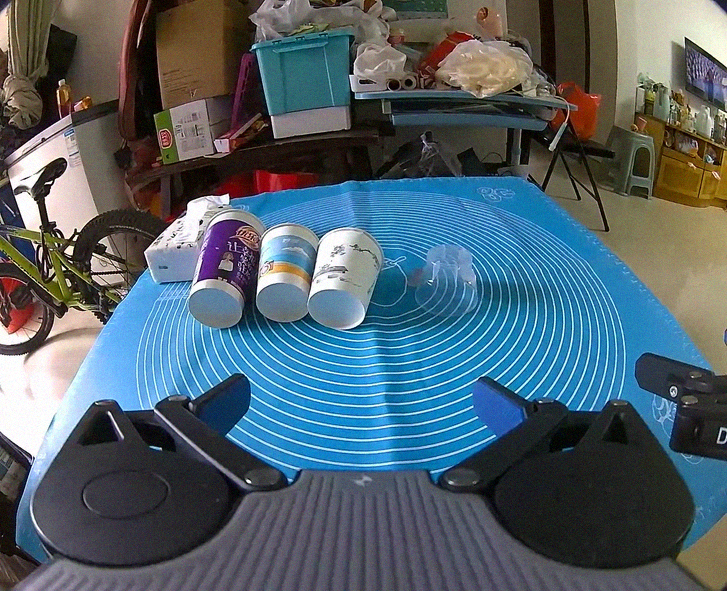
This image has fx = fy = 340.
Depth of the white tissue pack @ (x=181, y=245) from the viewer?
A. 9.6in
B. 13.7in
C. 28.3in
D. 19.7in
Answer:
B. 13.7in
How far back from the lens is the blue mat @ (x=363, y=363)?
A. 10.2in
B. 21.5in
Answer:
A. 10.2in
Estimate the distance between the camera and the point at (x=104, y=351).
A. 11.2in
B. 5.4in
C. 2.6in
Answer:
A. 11.2in
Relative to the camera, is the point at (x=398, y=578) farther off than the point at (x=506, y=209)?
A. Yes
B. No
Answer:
B. No
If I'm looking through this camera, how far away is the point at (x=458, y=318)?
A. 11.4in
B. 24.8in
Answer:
A. 11.4in
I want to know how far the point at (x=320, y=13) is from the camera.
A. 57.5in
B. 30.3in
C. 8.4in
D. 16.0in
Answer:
B. 30.3in
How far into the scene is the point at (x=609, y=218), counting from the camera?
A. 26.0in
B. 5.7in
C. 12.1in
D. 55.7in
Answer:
D. 55.7in
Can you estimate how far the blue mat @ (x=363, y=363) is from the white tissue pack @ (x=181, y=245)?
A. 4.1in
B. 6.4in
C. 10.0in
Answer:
C. 10.0in
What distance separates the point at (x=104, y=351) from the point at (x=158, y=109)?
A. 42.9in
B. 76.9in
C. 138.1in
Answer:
A. 42.9in
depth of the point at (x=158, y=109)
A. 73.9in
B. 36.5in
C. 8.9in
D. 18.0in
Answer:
B. 36.5in
